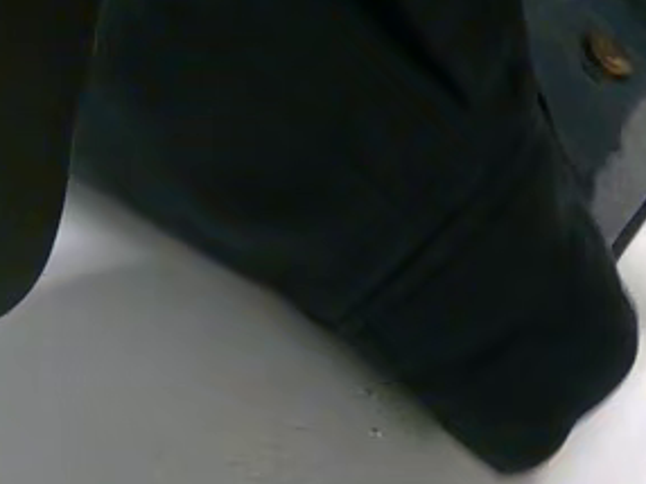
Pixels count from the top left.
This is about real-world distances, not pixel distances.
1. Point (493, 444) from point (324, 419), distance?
The straight-line distance between point (493, 444) and point (324, 419) is 3.2 centimetres.
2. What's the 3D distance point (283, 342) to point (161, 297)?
Measured in 3D, the distance from point (283, 342) to point (161, 297) is 2.2 centimetres.
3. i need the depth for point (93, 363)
The camera's distance to point (93, 363) comes out to 14.3 centimetres.
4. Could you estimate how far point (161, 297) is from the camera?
The z-distance from the camera to point (161, 297) is 15.6 centimetres.
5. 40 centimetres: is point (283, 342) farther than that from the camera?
no
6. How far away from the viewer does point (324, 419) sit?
Point (324, 419) is at a depth of 15.4 centimetres.
